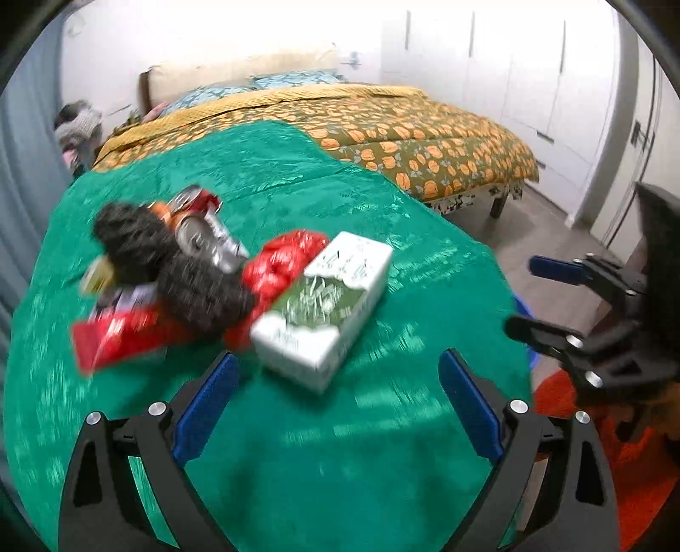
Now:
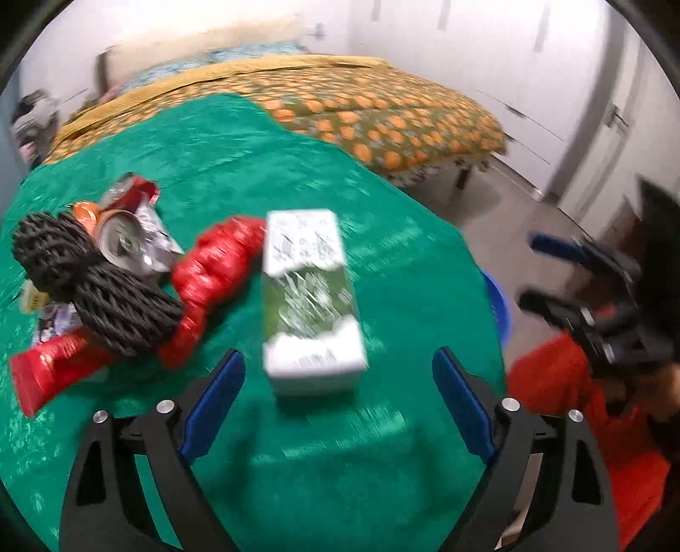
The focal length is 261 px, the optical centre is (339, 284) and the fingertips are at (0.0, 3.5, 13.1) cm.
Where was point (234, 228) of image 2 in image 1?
[300, 239]
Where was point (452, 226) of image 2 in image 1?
[485, 246]
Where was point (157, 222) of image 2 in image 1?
[223, 229]
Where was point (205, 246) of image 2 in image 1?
[272, 252]
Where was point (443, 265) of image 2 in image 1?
[476, 280]
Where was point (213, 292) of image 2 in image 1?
[278, 290]
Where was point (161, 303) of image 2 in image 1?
[236, 291]
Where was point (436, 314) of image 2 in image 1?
[468, 321]
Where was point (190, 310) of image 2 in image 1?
[257, 302]
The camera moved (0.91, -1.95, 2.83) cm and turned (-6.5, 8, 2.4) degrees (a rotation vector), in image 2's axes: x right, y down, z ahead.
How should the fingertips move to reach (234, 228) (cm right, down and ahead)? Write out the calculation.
In image 1: (300, 239)
Lens distortion: too large to triangulate
Depth by eye ~ 17.6 cm
Right of the camera ~ -7.6 cm
Down from the camera ~ -4.1 cm
Offset = (right, down, depth) - fingertips = (-7.6, -4.1, 17.6) - (0.0, 3.5, 13.1) = (-7.6, -7.6, 4.5) cm
Between the fingers? no
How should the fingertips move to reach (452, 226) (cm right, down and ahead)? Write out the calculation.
In image 1: (485, 246)
Lens distortion: significant, but it mostly cancels in the depth
With the camera's turn undone = (485, 246) rotated by (6.5, -8, -2.4) degrees = (441, 213)
Disparity in y = 213 - 226 = -13 px
Pixels from centre = 213 - 284 = -71 px
Depth = (focal length * move down - pixels from centre * move ahead) / disparity = (261 * (-1.95) - (-71) * 2.83) / (-13) = (-508.95 - (-200.93)) / (-13) = -308.02 / (-13) = 23.7 cm
Right of the camera ~ 11.2 cm
Down from the camera ~ -5.7 cm
Offset = (right, down, depth) - fingertips = (11.2, -5.7, 23.7) - (0.0, 3.5, 13.1) = (11.2, -9.2, 10.6) cm
Between the fingers? no
